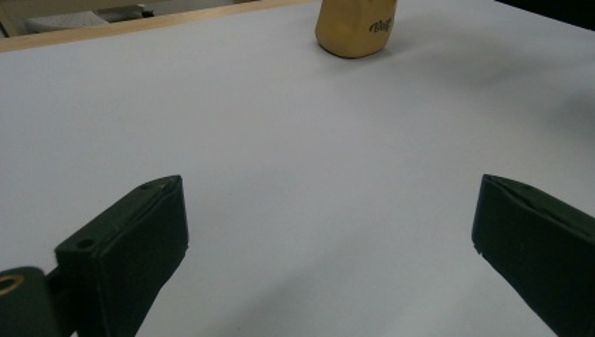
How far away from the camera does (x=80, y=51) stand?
29.7 cm

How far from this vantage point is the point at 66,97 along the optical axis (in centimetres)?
24.1

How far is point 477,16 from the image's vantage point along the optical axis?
466mm

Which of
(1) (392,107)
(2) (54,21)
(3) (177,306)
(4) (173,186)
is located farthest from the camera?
(2) (54,21)

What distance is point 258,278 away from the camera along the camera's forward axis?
5.82 inches

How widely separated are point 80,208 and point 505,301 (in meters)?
0.228

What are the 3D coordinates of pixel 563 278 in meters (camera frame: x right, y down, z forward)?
(0.056, 0.023, 0.064)

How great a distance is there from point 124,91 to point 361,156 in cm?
20.1

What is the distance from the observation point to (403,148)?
0.744 ft

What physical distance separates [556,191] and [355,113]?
0.151m

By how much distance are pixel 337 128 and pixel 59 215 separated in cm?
18.5

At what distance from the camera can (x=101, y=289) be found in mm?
57

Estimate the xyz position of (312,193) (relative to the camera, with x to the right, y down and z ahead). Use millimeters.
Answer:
(9, 15, 189)

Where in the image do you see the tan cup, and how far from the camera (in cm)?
(355,27), 30.2 cm

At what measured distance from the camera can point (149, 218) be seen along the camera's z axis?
2.78 inches

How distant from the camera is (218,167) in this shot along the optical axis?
7.81 inches

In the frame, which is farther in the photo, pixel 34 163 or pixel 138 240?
pixel 34 163

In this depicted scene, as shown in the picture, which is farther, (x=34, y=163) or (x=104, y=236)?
(x=34, y=163)
